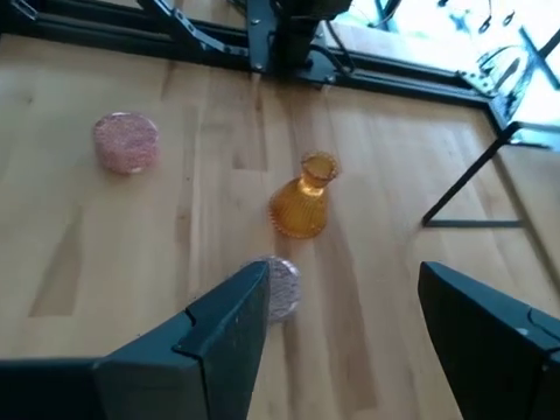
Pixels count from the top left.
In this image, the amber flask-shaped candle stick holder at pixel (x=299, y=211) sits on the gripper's left.
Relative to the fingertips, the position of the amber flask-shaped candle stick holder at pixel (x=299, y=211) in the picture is higher.
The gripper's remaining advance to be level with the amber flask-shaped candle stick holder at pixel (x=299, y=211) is 29.1 centimeters.
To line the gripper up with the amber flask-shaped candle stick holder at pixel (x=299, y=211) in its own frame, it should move 2.9 centimeters left and 9.1 centimeters down.
